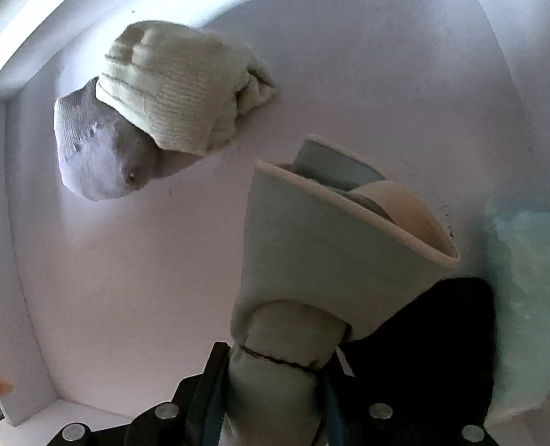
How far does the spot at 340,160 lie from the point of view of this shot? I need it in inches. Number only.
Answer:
3.5
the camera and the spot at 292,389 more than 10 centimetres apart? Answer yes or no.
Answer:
No
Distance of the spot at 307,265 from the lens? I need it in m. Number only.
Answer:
0.076
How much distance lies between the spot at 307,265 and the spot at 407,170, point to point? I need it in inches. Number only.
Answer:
3.8
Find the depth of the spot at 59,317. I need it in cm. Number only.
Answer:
22.9
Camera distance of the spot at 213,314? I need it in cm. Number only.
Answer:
17.6
